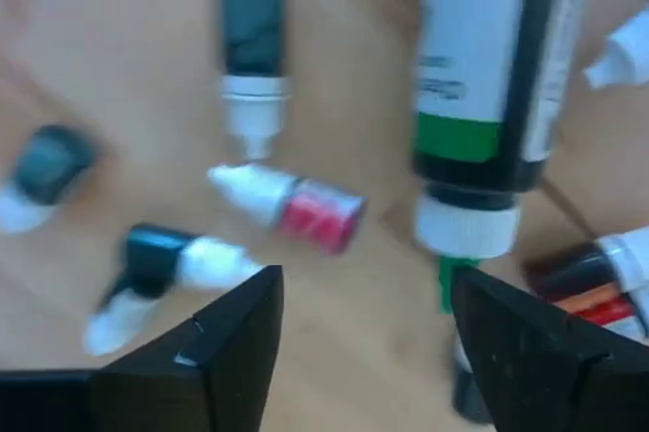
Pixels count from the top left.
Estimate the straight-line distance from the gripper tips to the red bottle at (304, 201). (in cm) That's about 3.4 centimetres.
